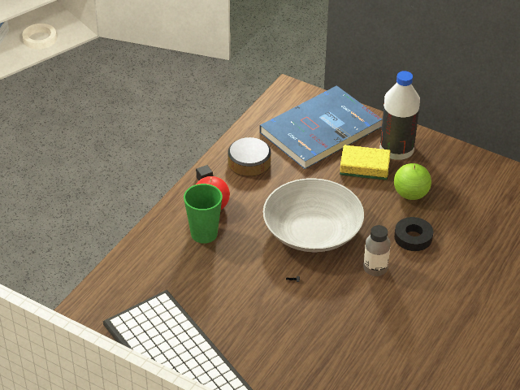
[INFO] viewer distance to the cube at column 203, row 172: 2.38 meters.
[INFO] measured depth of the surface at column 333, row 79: 2.89 meters.
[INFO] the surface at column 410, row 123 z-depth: 2.39 meters.
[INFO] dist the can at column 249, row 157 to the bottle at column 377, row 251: 0.37 meters.
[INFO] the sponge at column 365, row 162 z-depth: 2.40 meters.
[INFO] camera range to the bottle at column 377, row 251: 2.17 meters.
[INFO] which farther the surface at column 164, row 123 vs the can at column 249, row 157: The surface at column 164, row 123.
